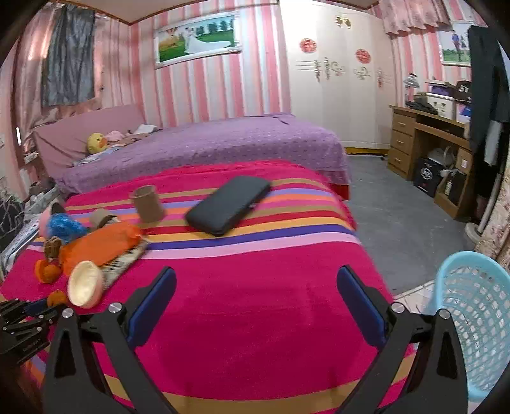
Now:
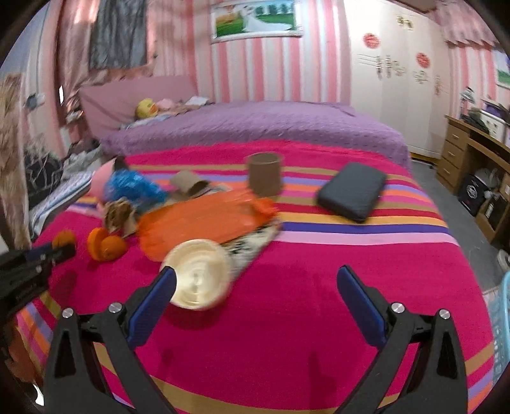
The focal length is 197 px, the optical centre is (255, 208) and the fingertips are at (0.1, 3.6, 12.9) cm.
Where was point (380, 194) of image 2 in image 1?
[256, 203]
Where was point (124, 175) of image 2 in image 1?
[56, 218]
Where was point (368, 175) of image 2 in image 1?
[249, 187]
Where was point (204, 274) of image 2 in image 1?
[89, 285]
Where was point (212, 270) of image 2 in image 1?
[92, 282]
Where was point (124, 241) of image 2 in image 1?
[59, 268]
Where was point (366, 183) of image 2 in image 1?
[240, 196]
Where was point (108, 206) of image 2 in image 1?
[45, 243]
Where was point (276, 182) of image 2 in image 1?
[156, 209]
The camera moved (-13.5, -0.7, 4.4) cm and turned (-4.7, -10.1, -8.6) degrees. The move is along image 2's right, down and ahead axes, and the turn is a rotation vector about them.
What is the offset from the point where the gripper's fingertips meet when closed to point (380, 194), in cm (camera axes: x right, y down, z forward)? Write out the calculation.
Match in image 1: (256, 203)
Lens distortion: too large to triangulate
Depth ≈ 25.2 cm
Right of the camera ≈ 18.7 cm
Down from the camera ≈ -2.2 cm
Offset = (right, down, depth) - fingertips = (18.7, -2.2, 25.2) - (0.1, 3.6, 12.9) = (18.6, -5.8, 12.3) cm
Between the fingers? no
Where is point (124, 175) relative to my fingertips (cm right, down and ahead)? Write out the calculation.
Match in image 1: (56, 218)
Lens distortion: too large to triangulate
Depth ≈ 23.6 cm
Right of the camera ≈ -18.9 cm
Down from the camera ≈ -4.8 cm
Offset = (right, down, depth) - fingertips = (-18.9, -4.8, 23.6) - (0.1, 3.6, 12.9) = (-19.0, -8.4, 10.7) cm
Between the fingers? no
